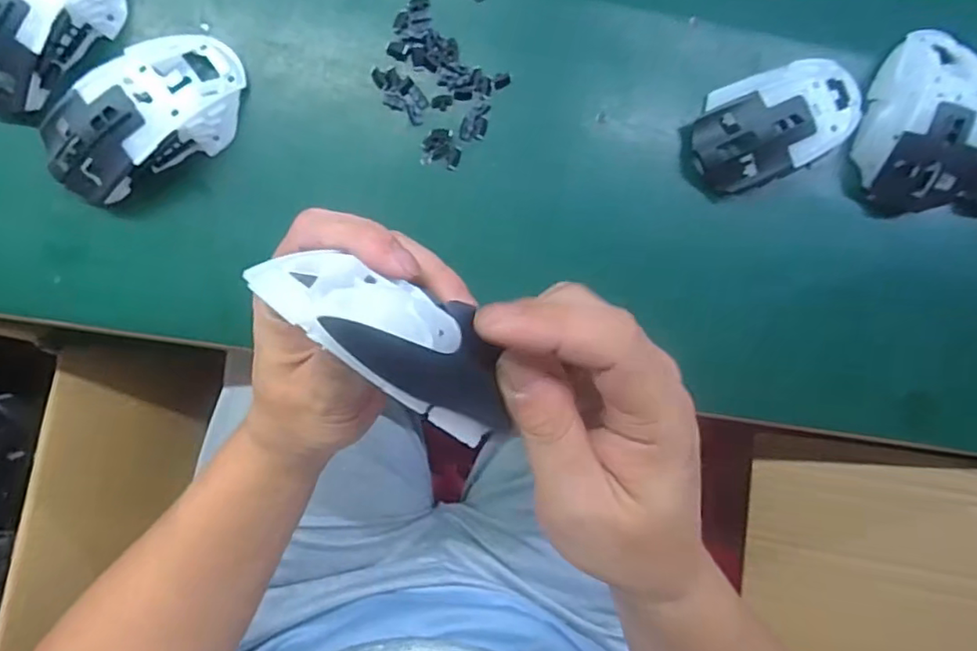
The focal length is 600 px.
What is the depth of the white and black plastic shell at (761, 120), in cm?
38.1
